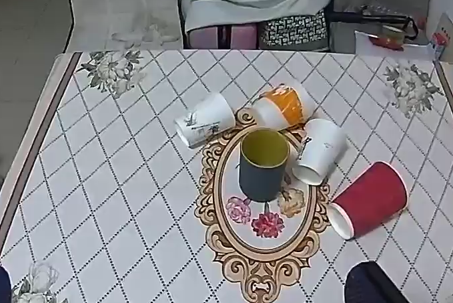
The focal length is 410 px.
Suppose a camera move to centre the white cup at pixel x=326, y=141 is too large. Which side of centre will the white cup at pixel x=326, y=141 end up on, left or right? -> left
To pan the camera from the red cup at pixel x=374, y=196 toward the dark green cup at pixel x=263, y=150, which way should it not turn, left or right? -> right
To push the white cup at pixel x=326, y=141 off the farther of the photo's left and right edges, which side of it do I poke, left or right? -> right
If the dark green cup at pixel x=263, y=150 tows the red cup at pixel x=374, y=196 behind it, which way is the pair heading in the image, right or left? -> left
